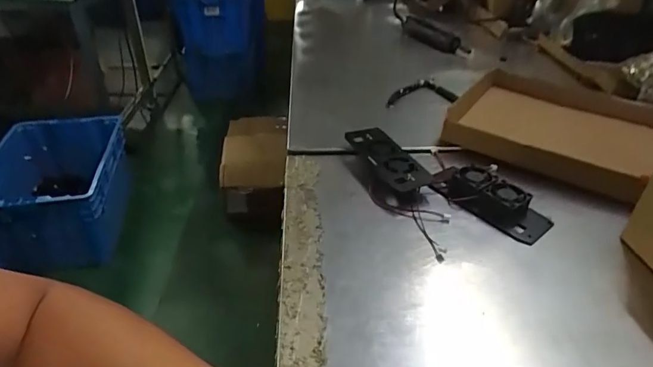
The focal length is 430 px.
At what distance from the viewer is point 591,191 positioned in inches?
20.45

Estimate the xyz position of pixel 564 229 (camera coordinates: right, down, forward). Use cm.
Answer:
(25.4, 4.9, 46.0)

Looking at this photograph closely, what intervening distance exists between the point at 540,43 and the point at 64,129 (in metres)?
1.714

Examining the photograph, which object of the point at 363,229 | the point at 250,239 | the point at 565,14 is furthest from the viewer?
the point at 250,239

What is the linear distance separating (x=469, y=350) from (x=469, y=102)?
0.414m

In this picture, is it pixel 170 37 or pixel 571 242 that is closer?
pixel 571 242

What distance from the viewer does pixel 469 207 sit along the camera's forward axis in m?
0.482

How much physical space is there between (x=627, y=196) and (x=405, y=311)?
1.055 feet

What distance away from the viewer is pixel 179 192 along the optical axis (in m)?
1.805

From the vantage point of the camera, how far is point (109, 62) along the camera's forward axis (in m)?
2.169

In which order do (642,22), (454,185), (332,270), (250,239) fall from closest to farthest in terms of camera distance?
(332,270), (454,185), (642,22), (250,239)

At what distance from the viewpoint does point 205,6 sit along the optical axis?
1965mm

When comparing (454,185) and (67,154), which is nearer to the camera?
(454,185)

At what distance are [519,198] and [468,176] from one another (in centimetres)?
6.1

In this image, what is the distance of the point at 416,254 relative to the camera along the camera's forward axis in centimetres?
42.4

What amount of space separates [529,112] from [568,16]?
42.6 centimetres

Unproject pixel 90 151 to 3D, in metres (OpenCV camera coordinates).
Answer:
(-0.958, -0.132, 1.753)

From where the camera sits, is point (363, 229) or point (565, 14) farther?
point (565, 14)

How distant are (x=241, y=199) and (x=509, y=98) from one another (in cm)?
118.6

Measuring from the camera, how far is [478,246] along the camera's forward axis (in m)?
0.438

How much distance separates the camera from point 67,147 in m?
1.773

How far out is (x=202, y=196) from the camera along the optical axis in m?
1.750

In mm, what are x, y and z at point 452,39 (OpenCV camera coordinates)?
(259, -296, 885)
